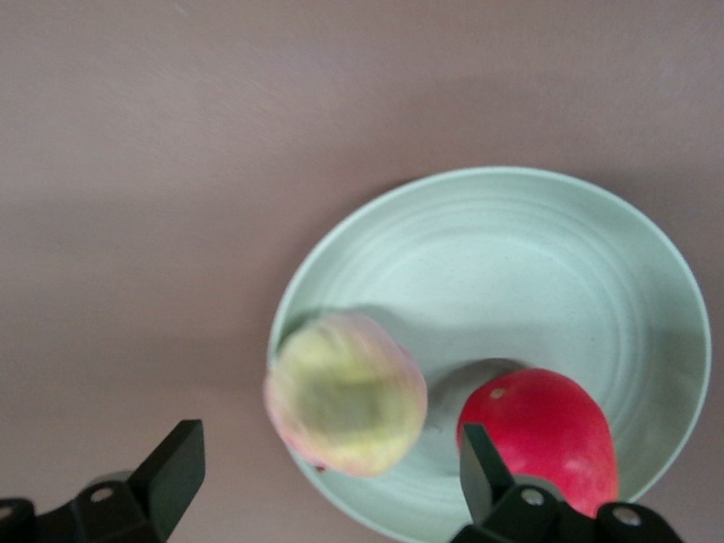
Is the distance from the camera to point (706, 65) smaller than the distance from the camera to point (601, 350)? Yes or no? yes
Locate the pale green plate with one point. (533, 272)
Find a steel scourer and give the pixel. not in view
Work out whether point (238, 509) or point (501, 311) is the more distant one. point (238, 509)
